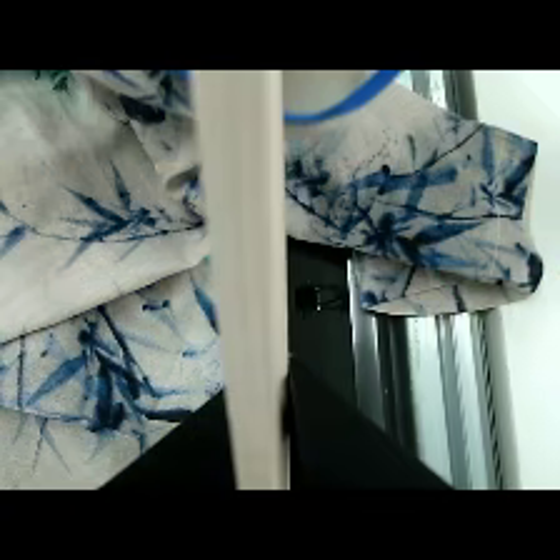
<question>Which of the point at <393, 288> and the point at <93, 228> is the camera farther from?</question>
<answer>the point at <393, 288></answer>
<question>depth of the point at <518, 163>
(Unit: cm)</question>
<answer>28.1 centimeters</answer>
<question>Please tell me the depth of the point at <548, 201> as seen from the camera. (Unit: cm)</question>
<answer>29.1 centimeters</answer>
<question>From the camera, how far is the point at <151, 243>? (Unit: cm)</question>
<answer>21.9 centimeters</answer>
